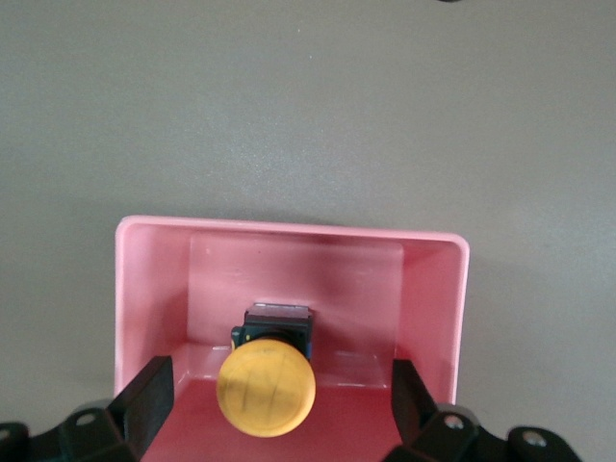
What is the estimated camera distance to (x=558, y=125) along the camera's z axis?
0.22m

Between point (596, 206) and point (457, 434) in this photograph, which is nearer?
point (457, 434)

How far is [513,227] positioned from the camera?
8.81 inches

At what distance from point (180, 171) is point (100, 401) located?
0.14m

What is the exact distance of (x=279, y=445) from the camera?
0.18 m

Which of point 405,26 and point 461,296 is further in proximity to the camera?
point 405,26

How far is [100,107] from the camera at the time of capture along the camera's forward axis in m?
0.22

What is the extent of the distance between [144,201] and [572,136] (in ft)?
0.85

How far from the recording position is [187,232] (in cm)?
21.3

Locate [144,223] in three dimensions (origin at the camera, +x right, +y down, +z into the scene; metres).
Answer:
(-0.068, -0.004, 0.152)

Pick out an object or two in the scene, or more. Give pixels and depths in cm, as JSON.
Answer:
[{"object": "pink bin", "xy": [144, 289], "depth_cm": 16.9}, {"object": "yellow button", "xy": [266, 389], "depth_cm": 14.3}]

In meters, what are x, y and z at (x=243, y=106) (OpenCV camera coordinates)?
(-0.039, -0.074, 0.217)

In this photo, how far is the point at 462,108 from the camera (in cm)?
21.9

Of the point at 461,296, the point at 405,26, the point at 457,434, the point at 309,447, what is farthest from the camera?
the point at 405,26

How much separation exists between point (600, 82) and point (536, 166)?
6.1cm

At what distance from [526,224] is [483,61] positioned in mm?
100

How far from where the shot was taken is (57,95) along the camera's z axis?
0.22 m

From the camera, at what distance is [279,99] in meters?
0.22
